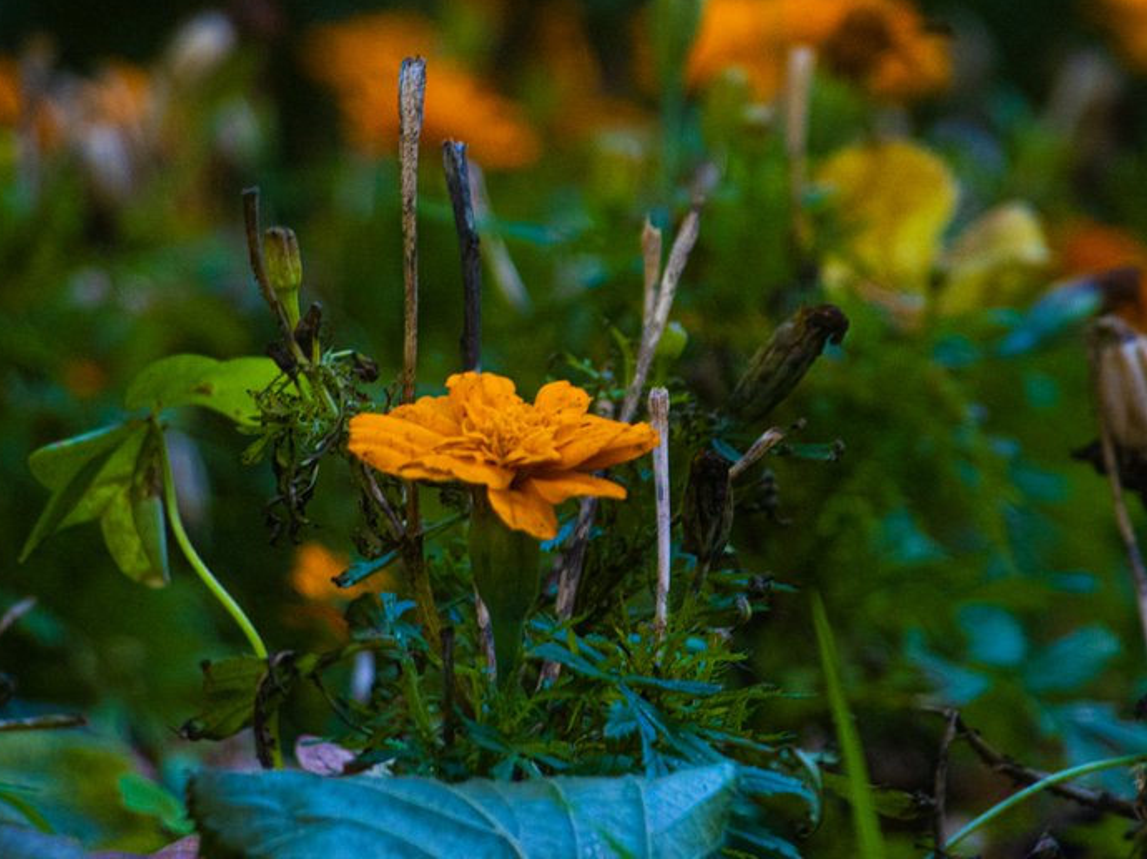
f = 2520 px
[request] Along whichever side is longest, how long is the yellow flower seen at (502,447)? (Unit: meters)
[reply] 0.038 meters.
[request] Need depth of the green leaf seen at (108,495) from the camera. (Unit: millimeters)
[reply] 365 millimeters.
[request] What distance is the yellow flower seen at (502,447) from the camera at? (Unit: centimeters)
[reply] 32.0 centimeters.
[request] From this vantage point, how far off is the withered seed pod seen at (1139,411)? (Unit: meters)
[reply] 0.394 meters.
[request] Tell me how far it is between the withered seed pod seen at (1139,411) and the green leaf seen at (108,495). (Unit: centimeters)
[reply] 15.7 centimeters.
